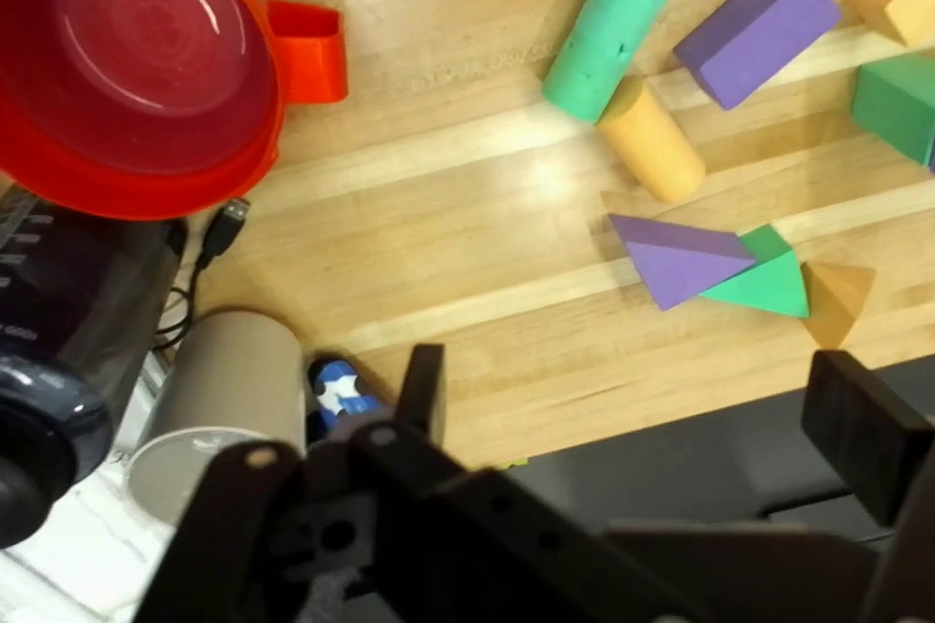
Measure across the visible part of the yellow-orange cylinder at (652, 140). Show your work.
Physical span ≈ 3.8 cm
Edge pixels: (623, 164), (676, 122)
Span in the image = √((676 − 623)² + (164 − 122)²) = 68 px
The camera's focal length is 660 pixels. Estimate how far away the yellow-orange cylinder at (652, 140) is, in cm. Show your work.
Depth = focal length × physical span ÷ span in the image = 660 × 3.8 ÷ 68 = 36.9 cm
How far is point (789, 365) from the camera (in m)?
0.589
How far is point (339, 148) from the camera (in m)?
0.395
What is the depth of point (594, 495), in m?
2.159
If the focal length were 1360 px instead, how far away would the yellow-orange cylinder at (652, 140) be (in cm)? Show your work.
Depth = focal length × physical span ÷ span in the image = 1360 × 3.8 ÷ 68 = 76.0 cm
